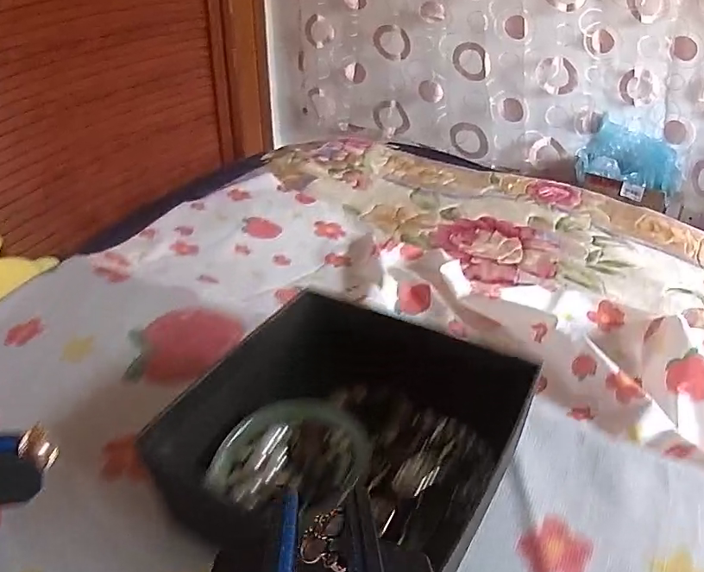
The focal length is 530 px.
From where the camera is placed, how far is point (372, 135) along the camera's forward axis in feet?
7.22

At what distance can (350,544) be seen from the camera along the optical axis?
0.306 ft

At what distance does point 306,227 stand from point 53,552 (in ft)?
2.92

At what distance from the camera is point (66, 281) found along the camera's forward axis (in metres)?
0.41

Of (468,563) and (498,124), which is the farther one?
(498,124)

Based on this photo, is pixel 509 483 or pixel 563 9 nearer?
pixel 509 483

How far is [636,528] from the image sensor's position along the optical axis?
20.9 cm

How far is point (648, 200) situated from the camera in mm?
1566

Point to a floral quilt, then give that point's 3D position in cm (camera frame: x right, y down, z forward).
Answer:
(583, 248), at (48.4, -9.3, 104.3)

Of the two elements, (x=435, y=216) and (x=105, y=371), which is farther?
(x=435, y=216)

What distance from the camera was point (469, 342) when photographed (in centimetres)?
23.9

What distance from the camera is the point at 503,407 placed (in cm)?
23.6

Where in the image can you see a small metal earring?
[322,549]

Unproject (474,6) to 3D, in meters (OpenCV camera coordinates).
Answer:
(0.452, -1.045, 1.736)

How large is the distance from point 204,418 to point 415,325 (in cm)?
10.7

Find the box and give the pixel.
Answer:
(506,472)

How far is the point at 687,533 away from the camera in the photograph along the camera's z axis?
203 millimetres

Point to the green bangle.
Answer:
(346,443)

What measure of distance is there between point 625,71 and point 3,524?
6.687ft

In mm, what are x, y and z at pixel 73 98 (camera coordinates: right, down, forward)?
(-526, -386, 891)

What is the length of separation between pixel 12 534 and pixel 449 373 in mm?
234
